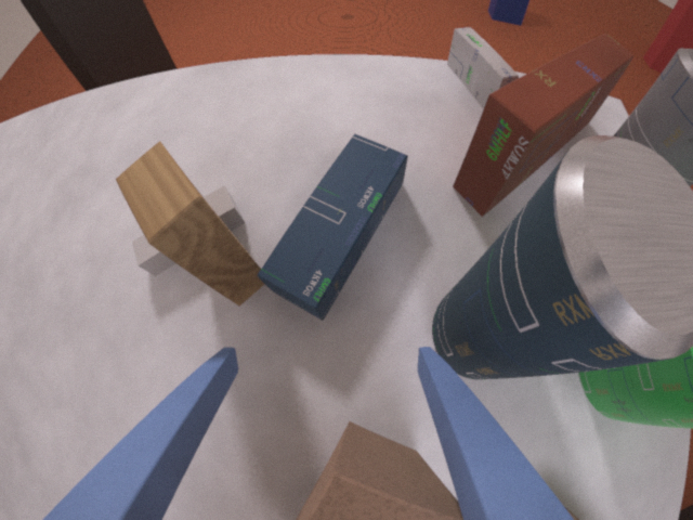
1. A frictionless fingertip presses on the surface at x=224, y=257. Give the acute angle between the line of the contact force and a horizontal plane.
0 degrees.
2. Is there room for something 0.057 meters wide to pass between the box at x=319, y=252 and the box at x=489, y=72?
Yep.
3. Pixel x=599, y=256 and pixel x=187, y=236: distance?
0.118 meters.
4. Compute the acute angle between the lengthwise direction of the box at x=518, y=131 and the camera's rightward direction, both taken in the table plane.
37 degrees.
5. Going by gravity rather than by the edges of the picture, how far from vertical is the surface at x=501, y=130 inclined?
0 degrees.
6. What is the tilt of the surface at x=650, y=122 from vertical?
0 degrees.
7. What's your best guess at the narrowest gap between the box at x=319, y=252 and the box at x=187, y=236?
0.004 meters.
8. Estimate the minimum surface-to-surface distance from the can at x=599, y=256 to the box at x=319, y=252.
0.050 meters.
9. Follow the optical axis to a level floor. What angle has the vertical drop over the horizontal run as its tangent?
70 degrees.
